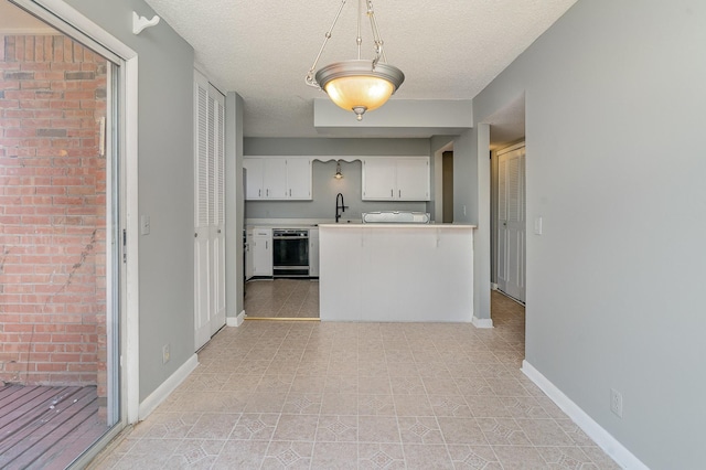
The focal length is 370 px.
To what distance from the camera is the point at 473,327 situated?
3.85 metres

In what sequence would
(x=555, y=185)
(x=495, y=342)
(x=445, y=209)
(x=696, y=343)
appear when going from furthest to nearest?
1. (x=445, y=209)
2. (x=495, y=342)
3. (x=555, y=185)
4. (x=696, y=343)

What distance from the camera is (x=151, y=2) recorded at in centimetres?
216

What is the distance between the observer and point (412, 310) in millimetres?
4035

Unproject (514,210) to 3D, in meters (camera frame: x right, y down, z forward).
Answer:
(2.19, -0.34, 4.95)

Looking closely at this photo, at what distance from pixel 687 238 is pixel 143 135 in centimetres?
267

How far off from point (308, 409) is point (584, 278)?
1.76m

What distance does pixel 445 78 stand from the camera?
337 cm

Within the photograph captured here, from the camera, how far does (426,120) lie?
398 cm

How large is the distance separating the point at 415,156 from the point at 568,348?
4522 mm

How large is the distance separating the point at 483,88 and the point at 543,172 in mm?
1536

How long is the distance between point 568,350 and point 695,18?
5.64 ft

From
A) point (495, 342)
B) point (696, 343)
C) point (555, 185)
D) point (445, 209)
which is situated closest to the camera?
point (696, 343)

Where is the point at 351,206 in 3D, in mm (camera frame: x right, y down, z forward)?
(-30, -517, 6703)

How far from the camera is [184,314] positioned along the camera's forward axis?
2.68 meters

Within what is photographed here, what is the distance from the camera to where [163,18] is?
2334mm

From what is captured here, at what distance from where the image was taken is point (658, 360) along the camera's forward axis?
1.54m

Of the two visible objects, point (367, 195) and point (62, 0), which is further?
point (367, 195)

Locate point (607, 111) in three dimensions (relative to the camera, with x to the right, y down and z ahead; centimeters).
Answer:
(129, -63, 186)

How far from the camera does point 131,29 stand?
199cm

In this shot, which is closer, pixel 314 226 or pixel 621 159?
pixel 621 159

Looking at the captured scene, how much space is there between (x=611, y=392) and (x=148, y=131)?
114 inches

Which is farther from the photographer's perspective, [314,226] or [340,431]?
[314,226]
